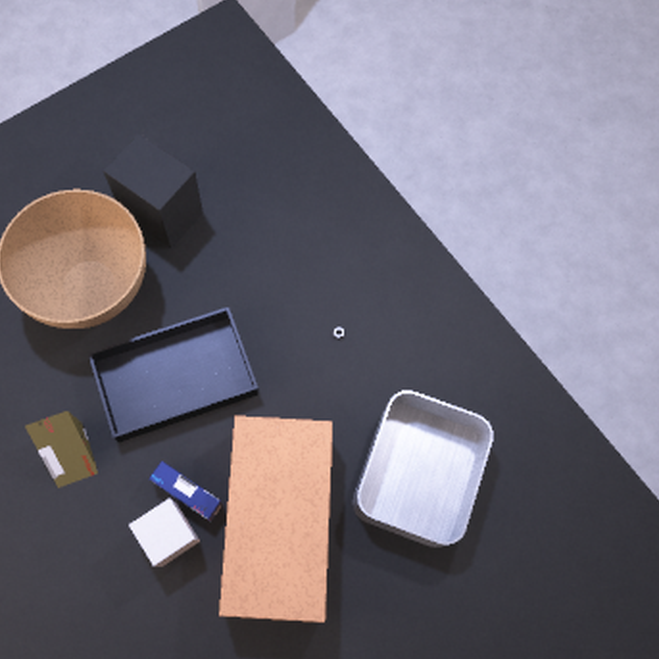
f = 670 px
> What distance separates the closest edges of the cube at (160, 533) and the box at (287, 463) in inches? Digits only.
1.4
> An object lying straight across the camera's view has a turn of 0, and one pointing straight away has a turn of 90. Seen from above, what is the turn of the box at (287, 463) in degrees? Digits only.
88
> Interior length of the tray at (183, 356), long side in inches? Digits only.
7.1
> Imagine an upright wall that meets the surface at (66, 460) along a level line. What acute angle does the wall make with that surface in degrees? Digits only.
45
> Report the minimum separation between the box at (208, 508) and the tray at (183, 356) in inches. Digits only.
1.9
